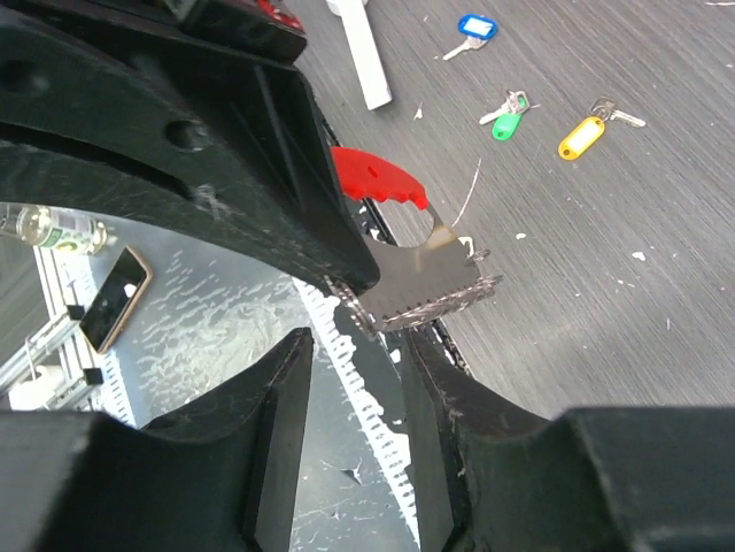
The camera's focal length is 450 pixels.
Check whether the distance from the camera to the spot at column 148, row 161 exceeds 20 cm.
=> No.
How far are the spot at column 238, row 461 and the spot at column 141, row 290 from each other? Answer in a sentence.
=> The spot at column 238, row 461 and the spot at column 141, row 290 sit about 69.1 cm from each other.
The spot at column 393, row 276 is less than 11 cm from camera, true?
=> No.
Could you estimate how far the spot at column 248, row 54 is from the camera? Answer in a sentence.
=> Looking through the camera, the spot at column 248, row 54 is about 13.5 cm away.
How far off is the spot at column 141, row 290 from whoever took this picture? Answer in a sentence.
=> In this image, the depth of the spot at column 141, row 290 is roughly 67.7 cm.
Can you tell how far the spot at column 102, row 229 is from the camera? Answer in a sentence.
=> The camera sees the spot at column 102, row 229 at a depth of 73.5 cm.
